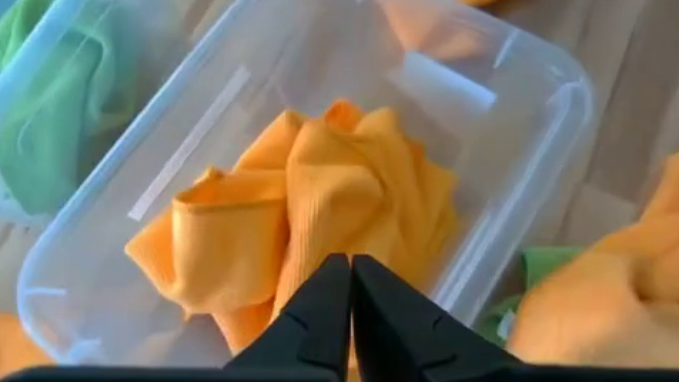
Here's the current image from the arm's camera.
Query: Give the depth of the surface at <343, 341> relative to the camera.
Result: 6.6 cm
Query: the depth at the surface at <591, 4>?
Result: 39.9 cm
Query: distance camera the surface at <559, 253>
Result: 32.9 cm
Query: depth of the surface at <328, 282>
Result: 8.6 cm
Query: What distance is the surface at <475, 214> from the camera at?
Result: 35.1 cm
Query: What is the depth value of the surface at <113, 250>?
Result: 24.4 cm
